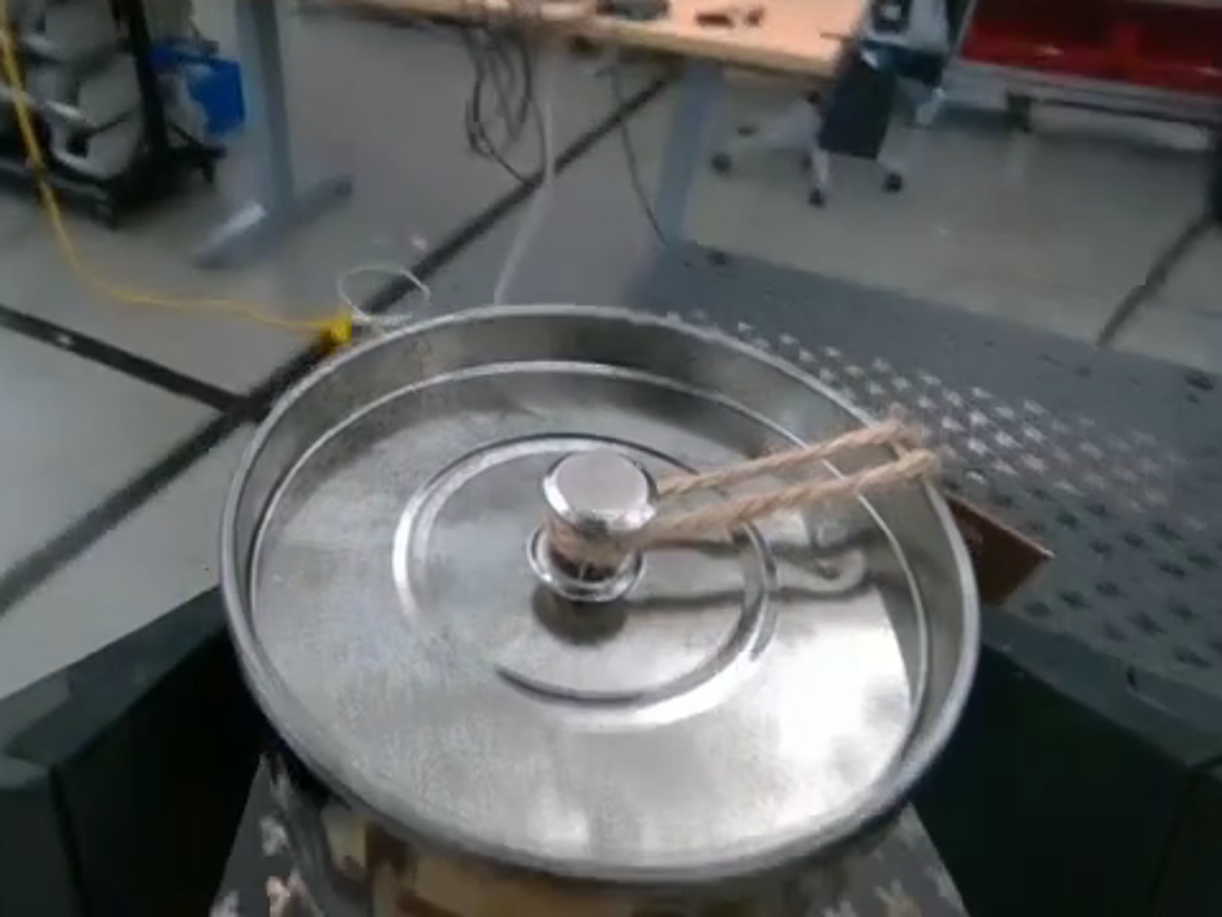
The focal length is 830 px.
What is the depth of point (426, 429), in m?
0.107
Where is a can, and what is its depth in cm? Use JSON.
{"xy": [622, 737], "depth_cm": 7.3}
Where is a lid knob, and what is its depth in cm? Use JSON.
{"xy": [599, 487], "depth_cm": 8.6}
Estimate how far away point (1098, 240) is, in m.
2.891
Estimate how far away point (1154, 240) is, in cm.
291.7
